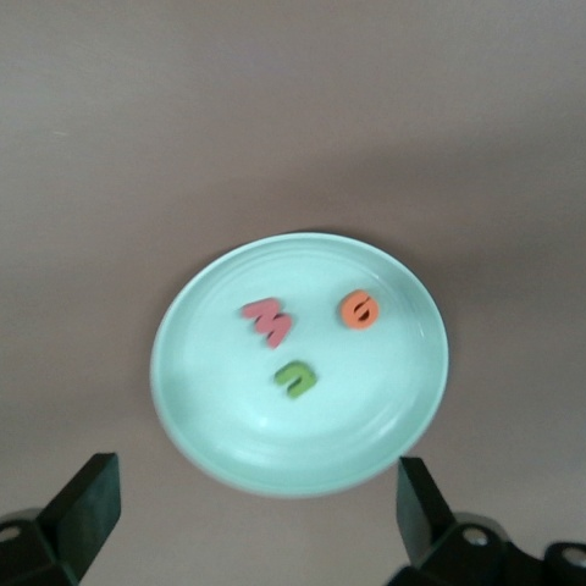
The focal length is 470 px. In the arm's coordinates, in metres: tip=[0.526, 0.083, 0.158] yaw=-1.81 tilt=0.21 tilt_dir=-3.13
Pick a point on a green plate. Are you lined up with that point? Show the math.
Green plate: at (193, 404)
Going straight down, the gripper lands at: (261, 306)
Error right in the image ≈ -0.050 m
Error up in the image ≈ -0.072 m
Image right, in the arm's axes = (cos(yaw), sin(yaw)) = (cos(-1.81), sin(-1.81)) = (-0.237, -0.972)
Image up, in the arm's axes = (-sin(yaw), cos(yaw)) = (0.972, -0.237)
Move = error right × image right + error up × image up = -0.050 × (-0.237, -0.972) + (-0.072) × (0.972, -0.237) = (-0.058, 0.066) m
New position = tip + move = (0.526, 0.083) + (-0.058, 0.066) = (0.468, 0.149) m
Distance to move = √((-0.058)² + 0.066²) = 0.088 m
Lined up (within 0.02 m)? 0.088 ≥ 0.02, so no
